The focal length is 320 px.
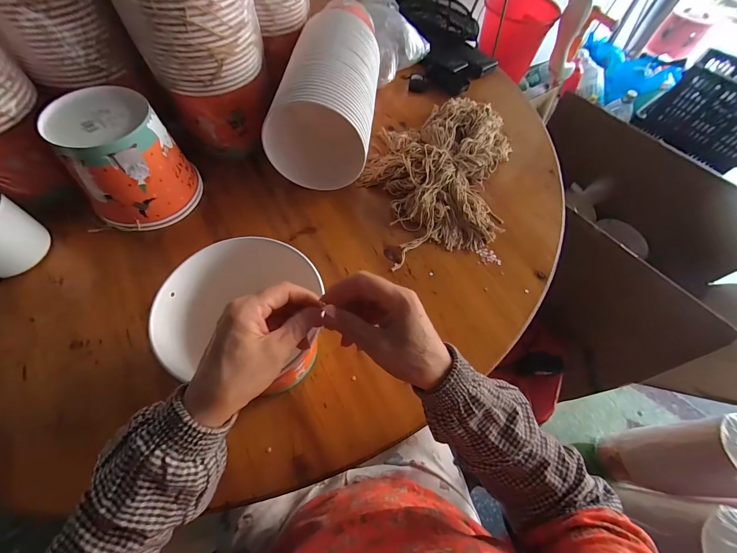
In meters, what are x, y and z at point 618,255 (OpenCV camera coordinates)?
(0.524, -0.045, 0.661)

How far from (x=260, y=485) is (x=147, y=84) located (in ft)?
2.01

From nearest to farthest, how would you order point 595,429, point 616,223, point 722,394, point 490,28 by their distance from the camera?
point 722,394 → point 616,223 → point 595,429 → point 490,28

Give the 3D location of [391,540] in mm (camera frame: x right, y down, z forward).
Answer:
(22, 257, 307)

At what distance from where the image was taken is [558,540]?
273 mm

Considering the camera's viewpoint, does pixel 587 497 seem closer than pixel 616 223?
Yes

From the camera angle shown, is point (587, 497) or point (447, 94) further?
point (447, 94)

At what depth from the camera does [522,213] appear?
581 millimetres

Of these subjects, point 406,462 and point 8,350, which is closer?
point 8,350

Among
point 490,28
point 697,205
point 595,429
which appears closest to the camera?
point 697,205

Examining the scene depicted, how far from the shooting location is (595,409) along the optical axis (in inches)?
45.31

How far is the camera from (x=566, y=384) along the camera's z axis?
83.9 cm

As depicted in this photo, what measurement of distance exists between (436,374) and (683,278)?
1079 mm

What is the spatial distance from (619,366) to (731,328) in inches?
9.20

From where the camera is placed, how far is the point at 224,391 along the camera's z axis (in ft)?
0.72

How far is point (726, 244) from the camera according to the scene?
2.378 feet

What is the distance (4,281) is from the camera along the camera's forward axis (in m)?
0.43

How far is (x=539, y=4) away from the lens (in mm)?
1269

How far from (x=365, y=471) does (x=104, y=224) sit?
1.890 ft

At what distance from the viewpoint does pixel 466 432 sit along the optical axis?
11.04 inches

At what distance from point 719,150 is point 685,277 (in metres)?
0.94

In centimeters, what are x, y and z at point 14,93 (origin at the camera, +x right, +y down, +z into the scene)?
(-46.0, -23.7, 40.9)

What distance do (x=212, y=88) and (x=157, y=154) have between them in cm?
12.9
